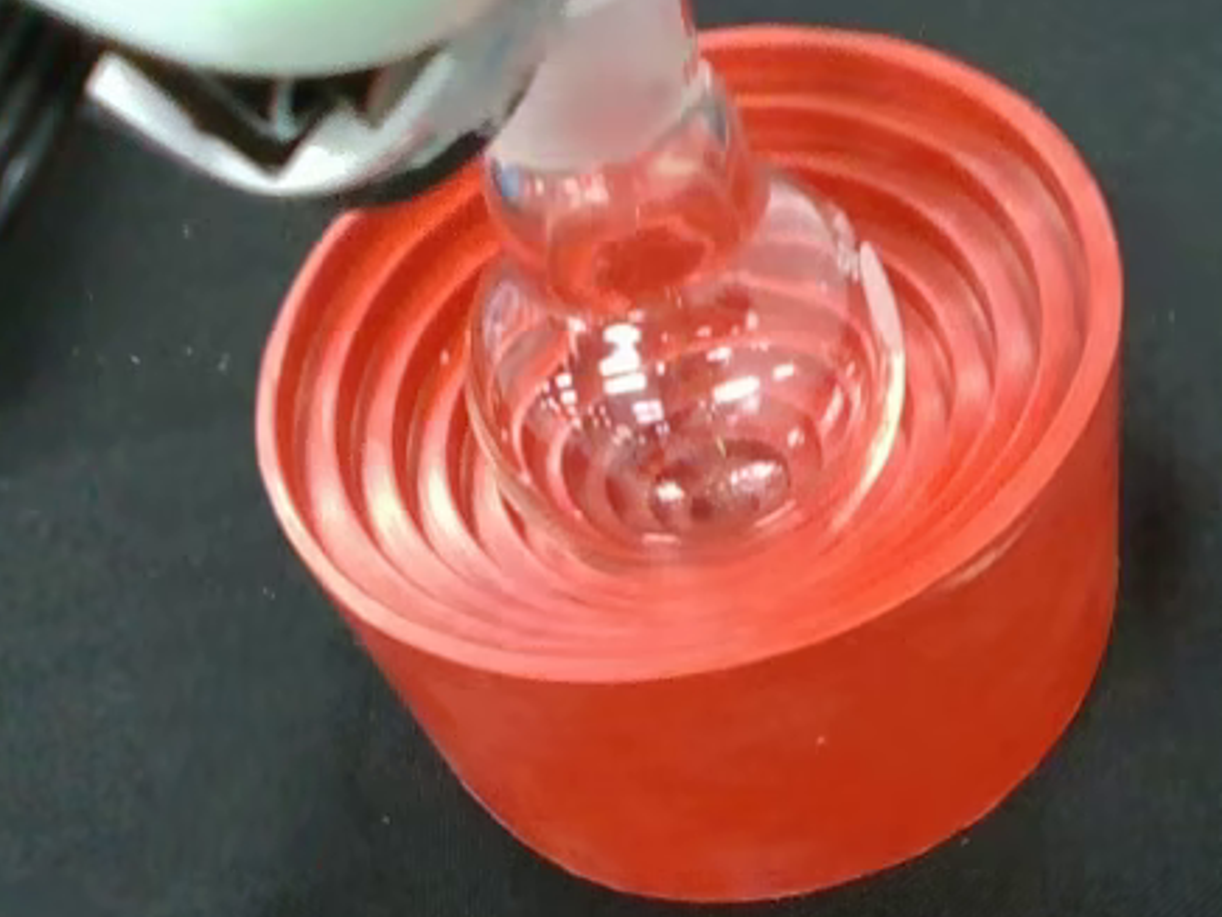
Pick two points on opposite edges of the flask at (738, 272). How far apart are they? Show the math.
Real size: about 4.3 cm
Edges: (491, 272), (881, 272)
Size in the image = 881 - 491 = 390 px
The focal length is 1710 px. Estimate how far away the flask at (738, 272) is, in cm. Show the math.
Distance = focal length * real size / size in the image = 1710 * 4.3 / 390 = 18.9 cm
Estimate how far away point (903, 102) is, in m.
0.199
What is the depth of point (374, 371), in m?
0.200
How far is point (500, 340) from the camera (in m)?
0.188
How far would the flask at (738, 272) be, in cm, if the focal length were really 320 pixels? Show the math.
Distance = focal length * real size / size in the image = 320 * 4.3 / 390 = 3.5 cm
